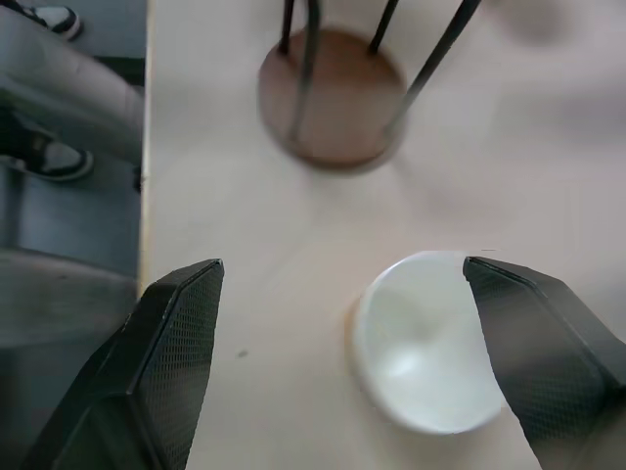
The distance from the camera to the spot at pixel (384,120) comes out to 0.27 m.
The spot at pixel (573,427) and the spot at pixel (170,251) are 0.21 m apart.
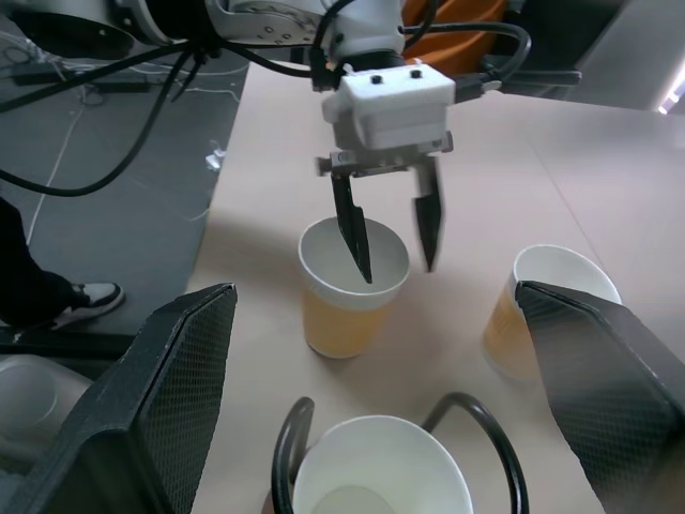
The distance from the camera to the spot at pixel (218,316) comes out to 0.09 m.
The spot at pixel (218,316) and the spot at pixel (21,341) are 1.16 m apart.
